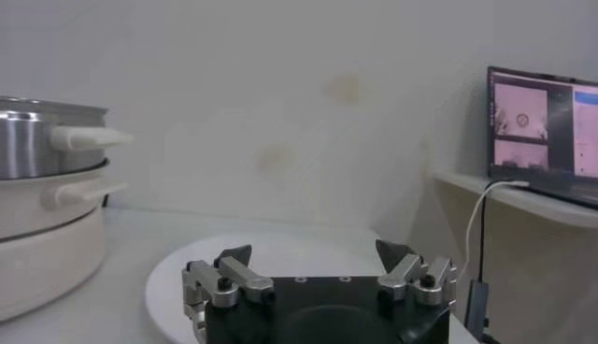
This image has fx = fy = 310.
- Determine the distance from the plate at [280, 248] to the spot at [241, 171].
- Around 23.3 centimetres.
